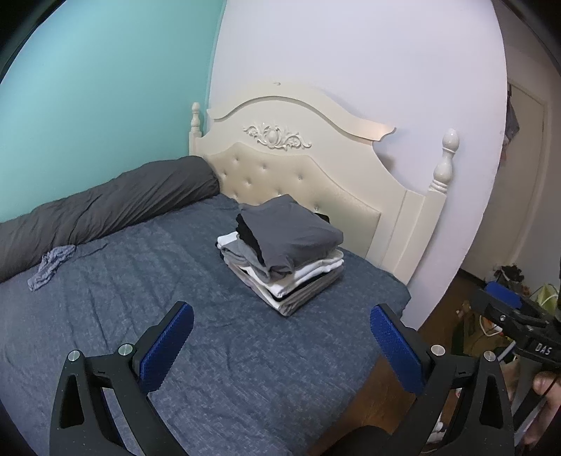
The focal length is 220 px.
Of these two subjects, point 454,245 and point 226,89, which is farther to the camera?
point 226,89

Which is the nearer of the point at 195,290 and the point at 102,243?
the point at 195,290

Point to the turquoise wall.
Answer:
[88, 88]

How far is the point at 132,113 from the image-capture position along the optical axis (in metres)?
0.885

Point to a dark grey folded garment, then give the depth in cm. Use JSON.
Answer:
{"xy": [291, 235], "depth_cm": 51.9}

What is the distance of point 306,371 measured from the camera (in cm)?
44.9

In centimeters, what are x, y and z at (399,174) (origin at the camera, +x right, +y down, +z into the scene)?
(44.4, -25.0, 70.2)

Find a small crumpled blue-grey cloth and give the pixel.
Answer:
(51,267)

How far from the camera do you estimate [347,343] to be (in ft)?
1.697

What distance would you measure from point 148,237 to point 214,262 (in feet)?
1.209

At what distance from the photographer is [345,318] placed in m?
0.590

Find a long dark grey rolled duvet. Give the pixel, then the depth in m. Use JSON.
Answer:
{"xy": [105, 207], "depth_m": 0.777}

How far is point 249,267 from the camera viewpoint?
1.947 ft

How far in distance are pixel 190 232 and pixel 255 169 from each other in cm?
42.3

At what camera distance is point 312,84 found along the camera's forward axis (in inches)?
30.20

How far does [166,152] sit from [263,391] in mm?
1404

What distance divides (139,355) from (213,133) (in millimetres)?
1298

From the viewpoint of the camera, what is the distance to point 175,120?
112.7 cm

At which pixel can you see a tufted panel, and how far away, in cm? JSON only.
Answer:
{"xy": [298, 168], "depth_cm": 85.6}

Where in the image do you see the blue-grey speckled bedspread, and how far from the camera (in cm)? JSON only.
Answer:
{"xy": [210, 368], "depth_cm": 44.0}

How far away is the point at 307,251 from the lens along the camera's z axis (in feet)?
1.707

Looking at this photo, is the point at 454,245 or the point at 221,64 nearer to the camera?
the point at 454,245

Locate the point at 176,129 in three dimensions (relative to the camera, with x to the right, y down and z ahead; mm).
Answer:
(-683, -731, 1167)
